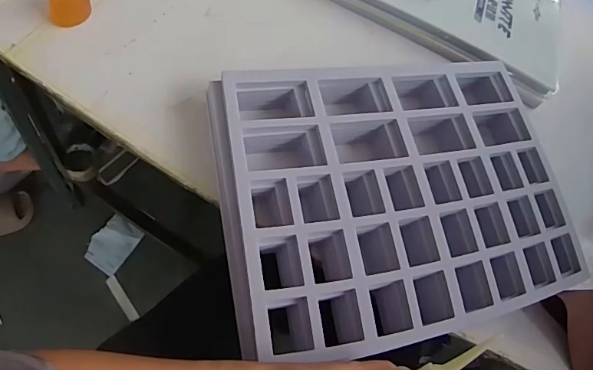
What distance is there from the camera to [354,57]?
0.685 meters

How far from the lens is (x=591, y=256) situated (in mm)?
607

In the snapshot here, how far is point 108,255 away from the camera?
1182 millimetres

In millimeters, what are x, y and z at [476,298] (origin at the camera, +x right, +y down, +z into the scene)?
(202, 132, 490)

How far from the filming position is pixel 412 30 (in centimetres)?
71.5

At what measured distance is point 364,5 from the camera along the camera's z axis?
719 mm

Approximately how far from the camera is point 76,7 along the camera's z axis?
23.16 inches

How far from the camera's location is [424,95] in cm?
65.4

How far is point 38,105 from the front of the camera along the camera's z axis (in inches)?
33.16

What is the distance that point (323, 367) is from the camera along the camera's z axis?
15.03 inches

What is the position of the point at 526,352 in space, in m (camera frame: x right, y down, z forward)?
(0.300, 0.227, 0.533)
